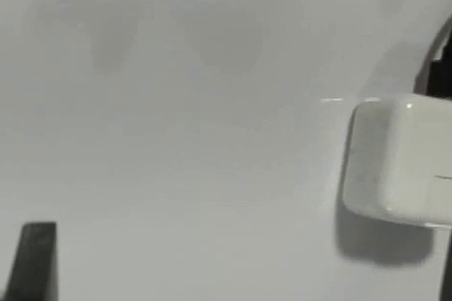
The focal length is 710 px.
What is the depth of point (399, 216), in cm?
25.4
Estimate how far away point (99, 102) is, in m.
0.244
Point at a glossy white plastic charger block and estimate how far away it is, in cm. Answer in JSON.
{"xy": [422, 139], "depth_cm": 25.4}
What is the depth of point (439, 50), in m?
0.286
